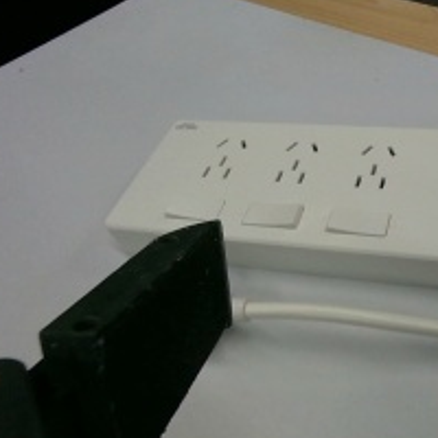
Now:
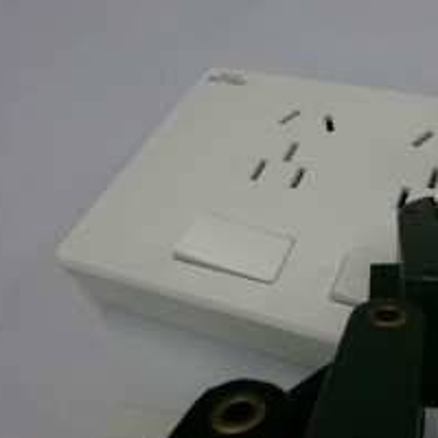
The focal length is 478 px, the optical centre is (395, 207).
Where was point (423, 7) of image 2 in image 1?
[312, 67]
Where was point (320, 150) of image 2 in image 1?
[238, 158]
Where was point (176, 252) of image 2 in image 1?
[167, 214]
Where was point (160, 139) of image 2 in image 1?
[152, 162]
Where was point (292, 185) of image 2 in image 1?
[224, 177]
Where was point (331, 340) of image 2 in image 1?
[243, 241]
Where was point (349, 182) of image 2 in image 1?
[253, 172]
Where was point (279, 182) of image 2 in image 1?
[217, 176]
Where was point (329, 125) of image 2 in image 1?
[243, 145]
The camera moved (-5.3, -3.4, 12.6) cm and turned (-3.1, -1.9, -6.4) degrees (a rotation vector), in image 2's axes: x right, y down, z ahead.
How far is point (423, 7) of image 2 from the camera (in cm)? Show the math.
Same point in image 1: (312, 67)
Lens distortion: small
Corrected for the turn = (312, 67) rotated by (3.1, 1.9, 6.4) degrees = (345, 32)
Shift in x = 345 - 423 = -78 px
Pixels from centre = 345 - 395 = -50 px
Depth = (focal length · move right - pixels from centre · move ahead) / shift = (478 · (-5.3) - (-50) · 12.6) / (-78) = (-2533.4 - (-630)) / (-78) = -1903.4 / (-78) = 24.4 cm
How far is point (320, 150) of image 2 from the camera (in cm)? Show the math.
Same point in image 1: (238, 158)
Lens distortion: small
Corrected for the turn = (238, 158) rotated by (3.1, 1.9, 6.4) degrees = (262, 116)
Shift in x = 262 - 320 = -58 px
Pixels from centre = 262 - 395 = -133 px
Depth = (focal length · move right - pixels from centre · move ahead) / shift = (478 · (-5.3) - (-133) · 12.6) / (-58) = (-2533.4 - (-1675.8)) / (-58) = -857.6 / (-58) = 14.8 cm
